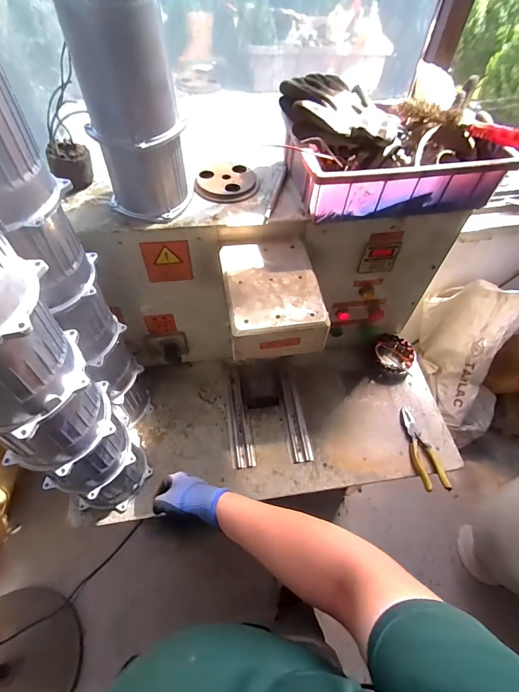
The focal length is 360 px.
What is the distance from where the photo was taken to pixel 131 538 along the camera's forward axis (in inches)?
54.88

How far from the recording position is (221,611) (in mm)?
1300

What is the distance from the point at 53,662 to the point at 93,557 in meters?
0.306

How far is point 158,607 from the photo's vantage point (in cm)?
132.8

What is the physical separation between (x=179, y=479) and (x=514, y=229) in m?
1.250

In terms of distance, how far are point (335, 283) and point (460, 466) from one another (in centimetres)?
49.3

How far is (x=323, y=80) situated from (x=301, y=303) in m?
0.391

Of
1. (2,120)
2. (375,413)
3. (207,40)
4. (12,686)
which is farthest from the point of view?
(207,40)

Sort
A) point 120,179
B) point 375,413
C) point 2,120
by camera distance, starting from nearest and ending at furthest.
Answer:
1. point 2,120
2. point 120,179
3. point 375,413

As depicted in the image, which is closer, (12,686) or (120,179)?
(120,179)

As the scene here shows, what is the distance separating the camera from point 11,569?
1.346 meters

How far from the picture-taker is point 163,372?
916 mm

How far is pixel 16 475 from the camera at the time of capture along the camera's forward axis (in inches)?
54.80

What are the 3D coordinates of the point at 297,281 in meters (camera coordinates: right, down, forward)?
(0.062, -0.107, 0.599)

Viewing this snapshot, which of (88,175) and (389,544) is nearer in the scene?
(88,175)

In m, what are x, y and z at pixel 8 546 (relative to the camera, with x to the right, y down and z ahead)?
(-0.943, 0.752, 1.362)

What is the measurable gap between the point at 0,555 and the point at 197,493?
4.197 feet

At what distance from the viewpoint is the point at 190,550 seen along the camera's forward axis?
4.578 feet

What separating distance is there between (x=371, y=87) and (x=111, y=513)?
120.2 centimetres

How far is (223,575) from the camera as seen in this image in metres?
1.345

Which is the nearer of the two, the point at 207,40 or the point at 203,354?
the point at 203,354

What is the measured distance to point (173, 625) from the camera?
4.281ft

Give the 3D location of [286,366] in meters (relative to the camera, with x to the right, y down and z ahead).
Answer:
(0.072, 0.053, 0.949)
